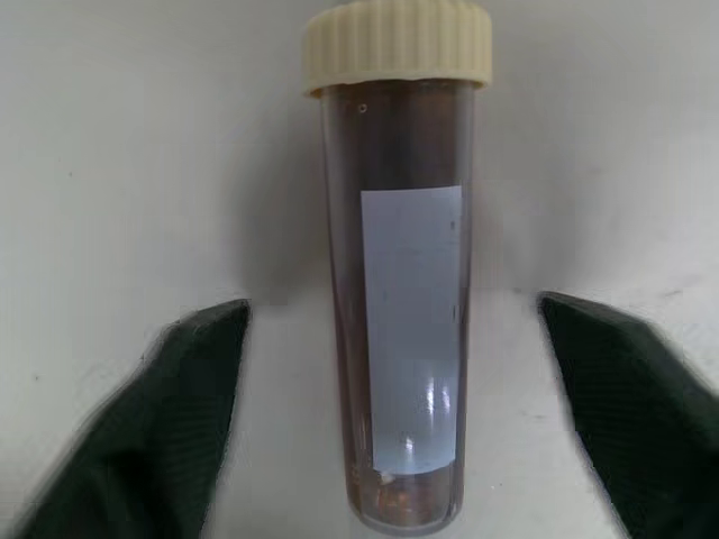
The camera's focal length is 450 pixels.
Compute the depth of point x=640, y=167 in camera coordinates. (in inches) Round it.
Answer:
Depth: 4 in.
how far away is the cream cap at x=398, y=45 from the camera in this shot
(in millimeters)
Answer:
The camera is 67 mm from the cream cap at x=398, y=45.
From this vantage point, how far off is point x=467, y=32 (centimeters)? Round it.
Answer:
About 7 cm from the camera.
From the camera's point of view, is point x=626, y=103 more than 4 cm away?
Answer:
Yes.
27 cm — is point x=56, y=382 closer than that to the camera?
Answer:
Yes.
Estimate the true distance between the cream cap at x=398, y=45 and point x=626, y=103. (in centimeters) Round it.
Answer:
Approximately 6 cm.
